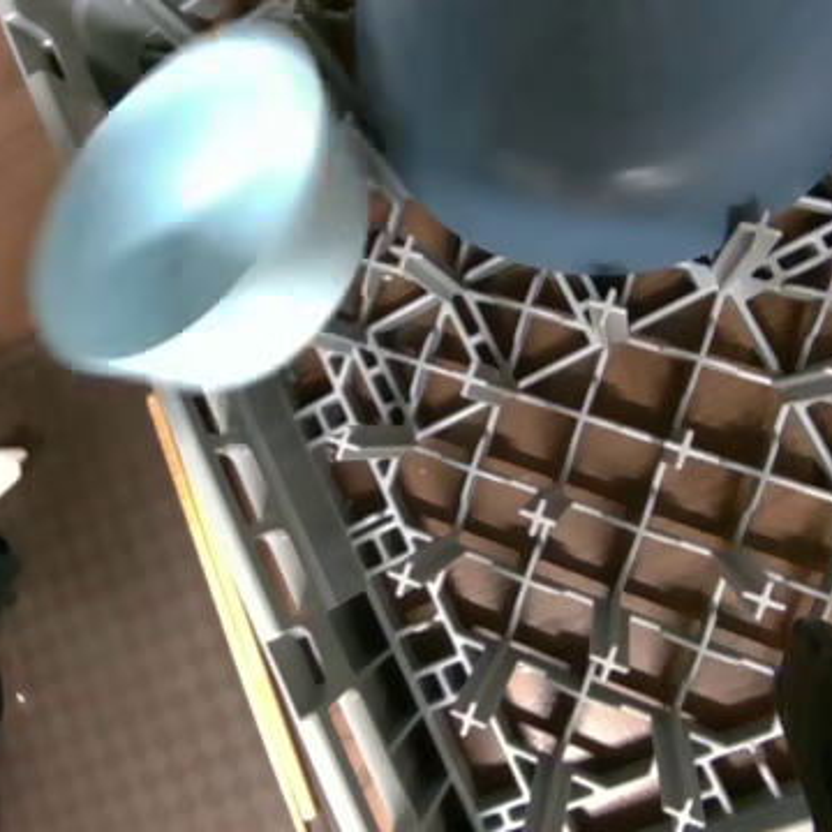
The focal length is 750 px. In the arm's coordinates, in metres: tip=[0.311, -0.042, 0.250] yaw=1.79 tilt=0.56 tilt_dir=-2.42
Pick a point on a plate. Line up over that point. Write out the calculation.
Plate: at (613, 105)
Going straight down, the gripper lands at: (554, 526)
Gap right in the picture: about 0.025 m
Gap up in the picture: about 0.145 m
Picture right, in the arm's axes = (cos(yaw), sin(yaw)) = (cos(1.79), sin(1.79)) = (-0.217, 0.976)
Picture up, in the arm's axes = (-sin(yaw), cos(yaw)) = (-0.976, -0.217)
Move = gap right * picture right + gap up * picture up = 0.025 * (-0.217, 0.976) + 0.145 * (-0.976, -0.217) = (-0.147, -0.007) m
New position = tip + move = (0.311, -0.042) + (-0.147, -0.007) = (0.164, -0.049) m
Distance to move = sqrt((-0.147)^2 + (-0.007)^2) = 0.147 m
Already lined up (within 0.02 m)? 0.147 >= 0.02, so no
